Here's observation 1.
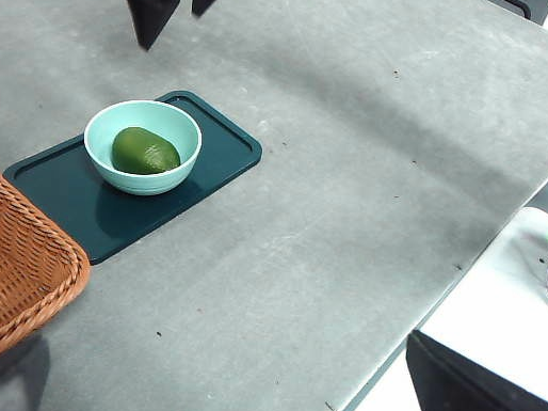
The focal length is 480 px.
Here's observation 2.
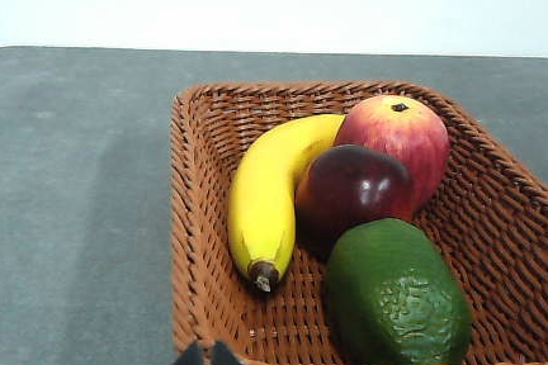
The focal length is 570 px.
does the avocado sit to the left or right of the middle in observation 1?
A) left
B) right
A
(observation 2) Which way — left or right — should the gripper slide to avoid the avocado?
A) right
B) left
B
